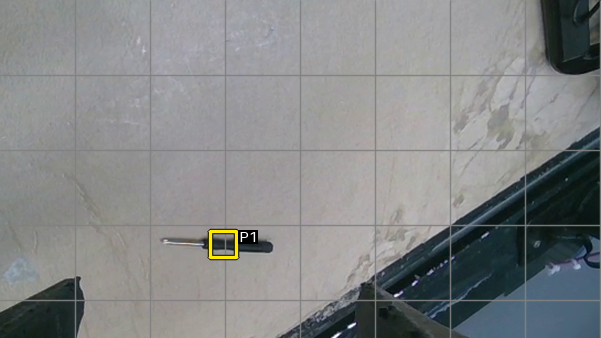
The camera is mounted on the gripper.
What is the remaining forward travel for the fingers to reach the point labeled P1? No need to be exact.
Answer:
0.11 metres more.
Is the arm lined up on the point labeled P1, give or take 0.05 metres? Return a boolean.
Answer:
False
